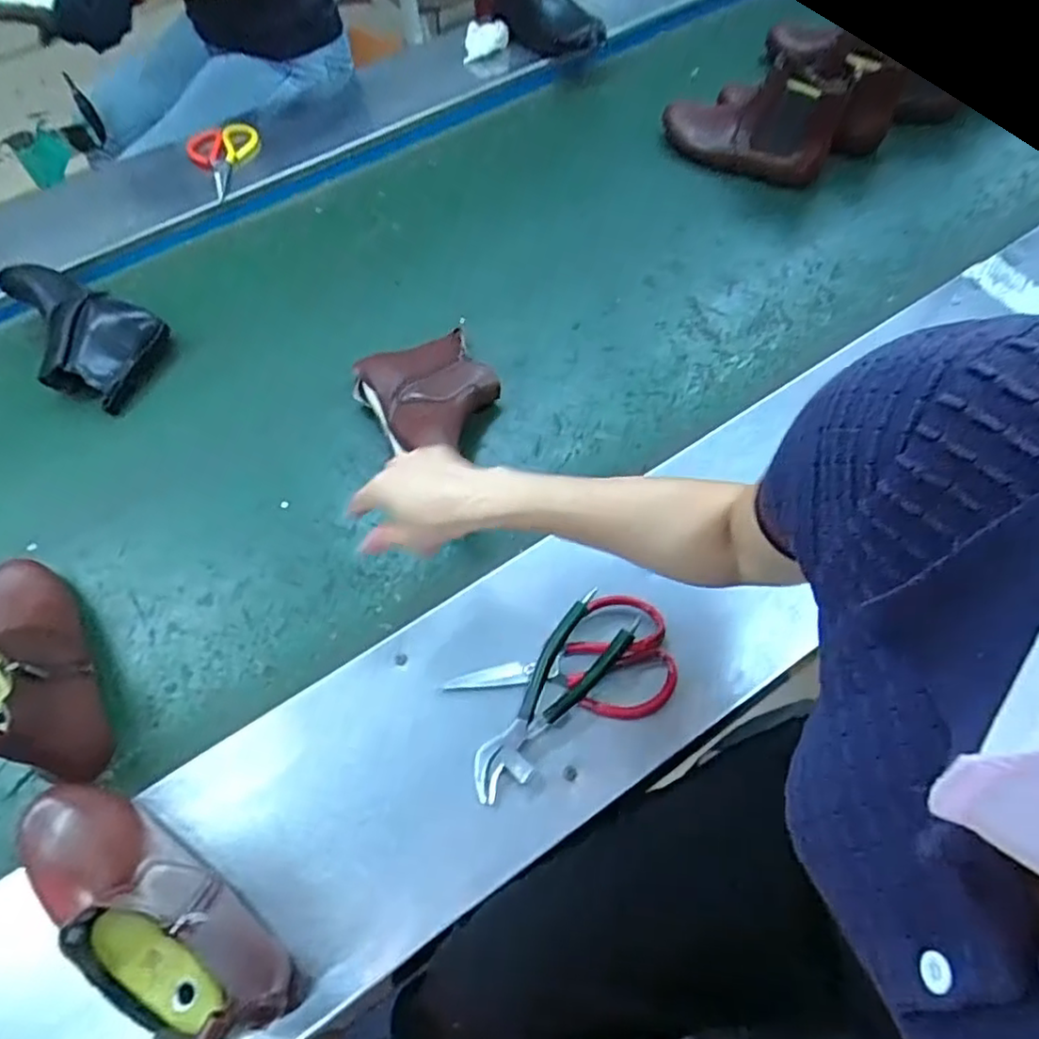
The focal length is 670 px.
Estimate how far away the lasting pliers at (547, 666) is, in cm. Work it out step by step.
Edge pixels: (596, 609), (474, 782)
Physical size across the line of sight: about 18.1 cm
Size in pixels = sqrt((596 - 474)^2 + (782 - 609)^2) = 212 px
Distance from the camera = focal length * physical size / size in pixels = 670 * 18.1 / 212 = 57.2 cm
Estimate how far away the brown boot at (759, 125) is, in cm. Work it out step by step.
Edge pixels: (661, 118), (841, 118)
Physical size across the line of sight: about 25.1 cm
Size in pixels = 841 - 661 = 180 px
Distance from the camera = focal length * physical size / size in pixels = 670 * 25.1 / 180 = 93.4 cm
